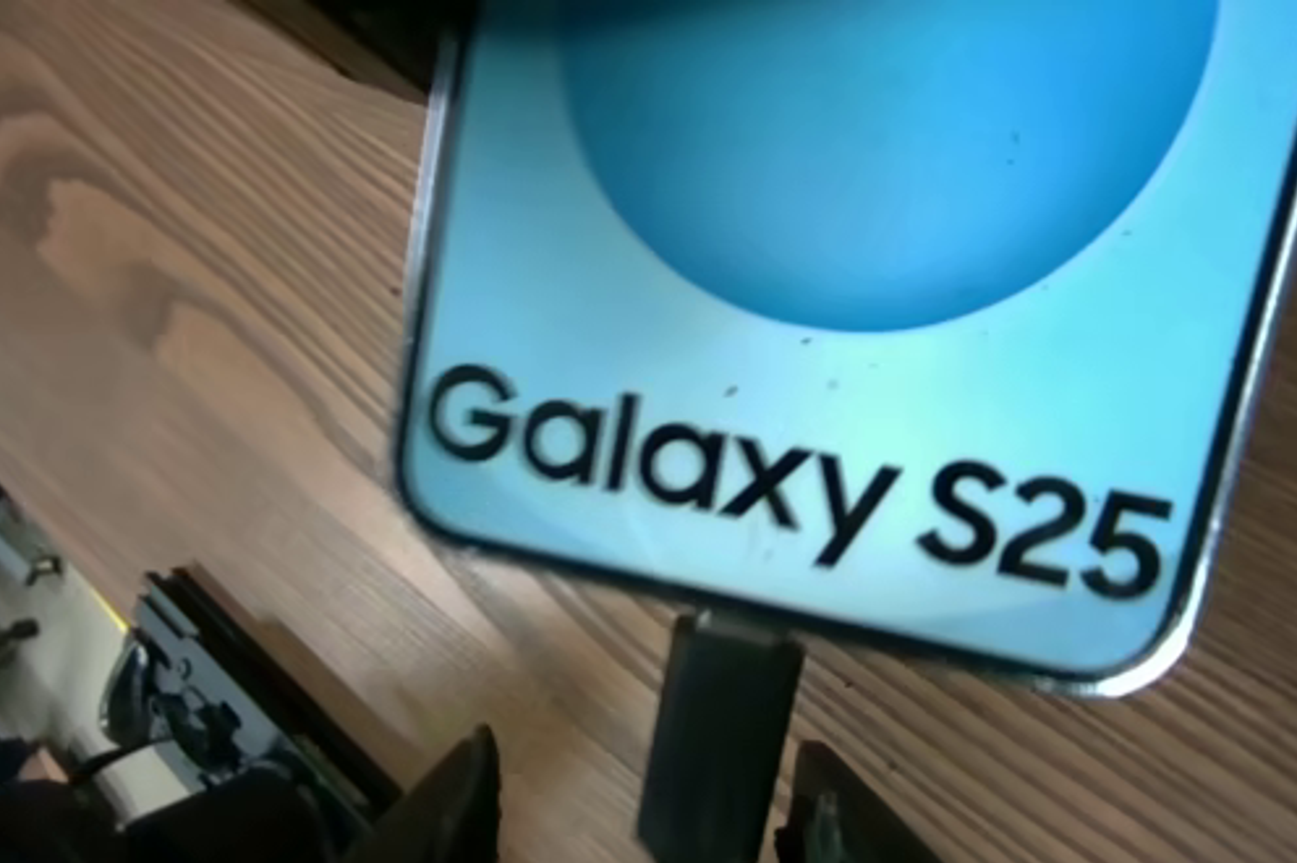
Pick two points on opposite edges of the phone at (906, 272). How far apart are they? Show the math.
Real size: about 7.1 cm
Endpoints: (424, 155), (1262, 359)
Size in the image = sqrt((1262 - 424)^2 + (359 - 155)^2) = 862 px
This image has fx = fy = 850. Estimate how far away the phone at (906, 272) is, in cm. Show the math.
Depth = focal length * real size / size in the image = 850 * 7.1 / 862 = 7.0 cm
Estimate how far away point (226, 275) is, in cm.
38.8
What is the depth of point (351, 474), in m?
0.358
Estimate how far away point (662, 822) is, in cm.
8.2
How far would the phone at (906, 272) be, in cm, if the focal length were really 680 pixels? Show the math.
Depth = focal length * real size / size in the image = 680 * 7.1 / 862 = 5.6 cm
